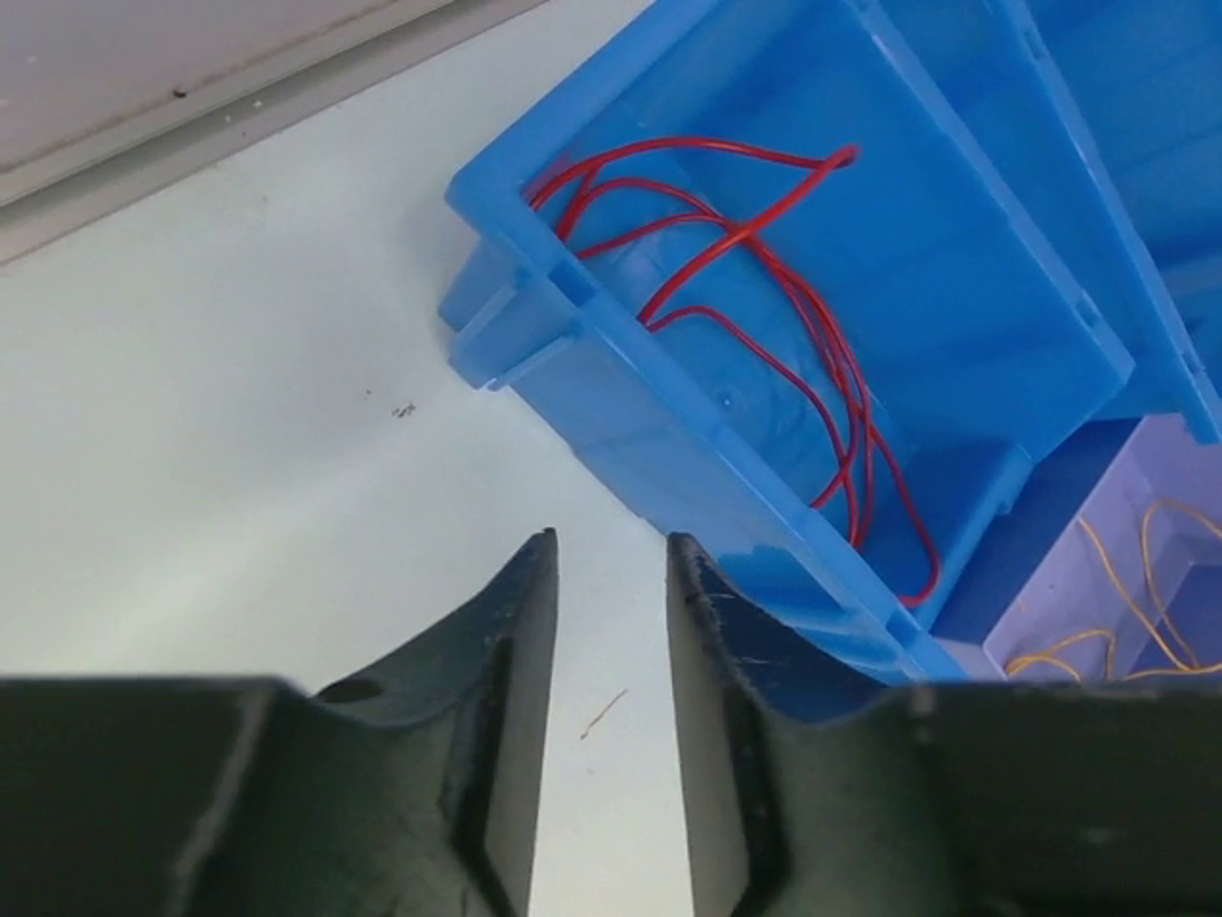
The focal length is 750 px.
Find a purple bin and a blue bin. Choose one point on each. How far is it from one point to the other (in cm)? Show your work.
Purple bin: at (1045, 558), depth ≈ 30.1 cm
Blue bin: at (990, 354), depth ≈ 31.1 cm
Difference across the image ≈ 8.6 cm
Depth difference = 31.1 − 30.1 = 1.0 cm
Straight-line distance = √(difference across the image² + depth difference²) = √(8.6² + 1.0²) = 8.7 cm
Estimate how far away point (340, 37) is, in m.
0.282
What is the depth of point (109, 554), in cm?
23.1
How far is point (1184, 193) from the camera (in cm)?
37.2
